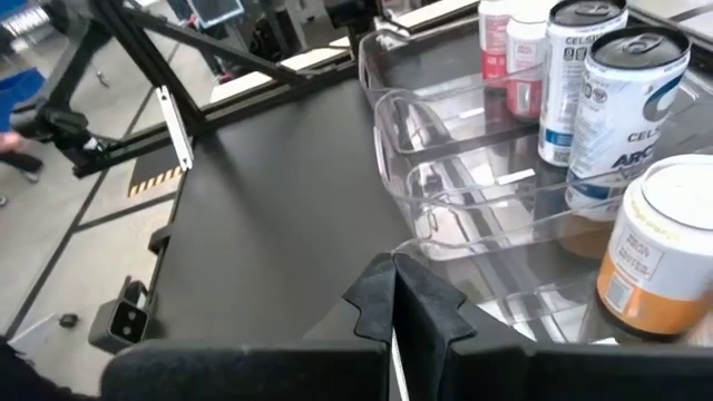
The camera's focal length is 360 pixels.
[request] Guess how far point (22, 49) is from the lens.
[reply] 355.9 centimetres
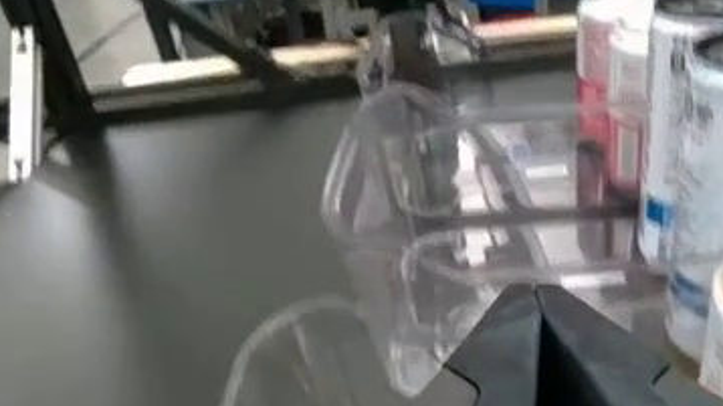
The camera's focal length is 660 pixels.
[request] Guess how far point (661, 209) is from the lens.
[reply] 34.6 centimetres
